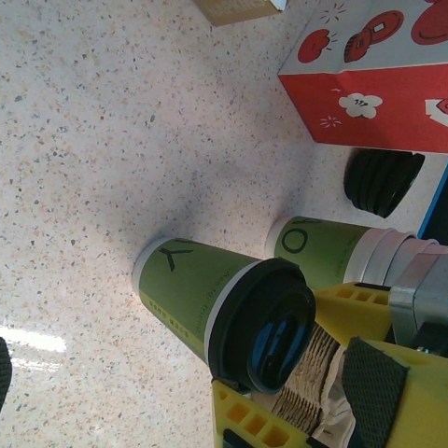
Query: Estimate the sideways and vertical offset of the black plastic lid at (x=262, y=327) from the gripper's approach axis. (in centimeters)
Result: Right: 4.8 centimeters, down: 6.9 centimeters.
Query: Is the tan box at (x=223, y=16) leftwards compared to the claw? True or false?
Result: False.
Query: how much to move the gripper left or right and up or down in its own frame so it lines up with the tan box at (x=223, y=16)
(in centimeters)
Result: Right: 3.3 centimeters, up: 8.8 centimeters.
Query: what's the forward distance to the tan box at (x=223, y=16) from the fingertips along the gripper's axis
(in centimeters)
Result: 23.5 centimeters.
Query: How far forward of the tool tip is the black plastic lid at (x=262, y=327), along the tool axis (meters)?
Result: 0.085 meters.
